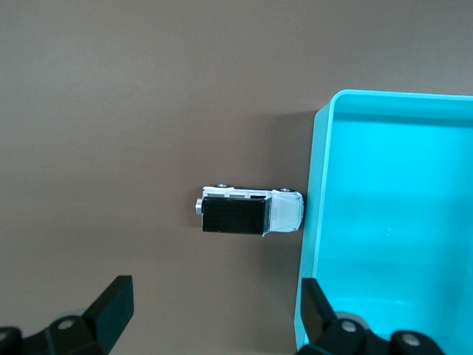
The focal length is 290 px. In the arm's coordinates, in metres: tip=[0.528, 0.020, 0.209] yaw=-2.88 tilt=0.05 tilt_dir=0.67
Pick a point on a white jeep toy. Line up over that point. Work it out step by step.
White jeep toy: at (248, 211)
Going straight down, the gripper lands at: (233, 212)
Error right in the picture ≈ 0.016 m
Error up in the picture ≈ 0.000 m
Picture right, in the arm's axes = (cos(yaw), sin(yaw)) = (cos(-2.88), sin(-2.88)) = (-0.966, -0.259)
Picture up, in the arm's axes = (-sin(yaw), cos(yaw)) = (0.259, -0.966)
Move = error right × picture right + error up × picture up = 0.016 × (-0.966, -0.259) + 0.000 × (0.259, -0.966) = (-0.015, -0.004) m
New position = tip + move = (0.528, 0.020) + (-0.015, -0.004) = (0.513, 0.016) m
Length of the move = √((-0.015)² + (-0.004)²) = 0.016 m
Lined up before moving (within 0.02 m)? 0.016 < 0.02, so yes
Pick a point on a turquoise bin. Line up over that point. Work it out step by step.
Turquoise bin: at (407, 221)
Going straight down, the gripper lands at: (233, 212)
Error right in the picture ≈ 0.226 m
Error up in the picture ≈ -0.029 m
Picture right, in the arm's axes = (cos(yaw), sin(yaw)) = (cos(-2.88), sin(-2.88)) = (-0.966, -0.259)
Picture up, in the arm's axes = (-sin(yaw), cos(yaw)) = (0.259, -0.966)
Move = error right × picture right + error up × picture up = 0.226 × (-0.966, -0.259) + (-0.029) × (0.259, -0.966) = (-0.226, -0.031) m
New position = tip + move = (0.528, 0.020) + (-0.226, -0.031) = (0.302, -0.011) m
Length of the move = √((-0.226)² + (-0.031)²) = 0.228 m
Lined up before moving (within 0.02 m)? 0.228 ≥ 0.02, so no
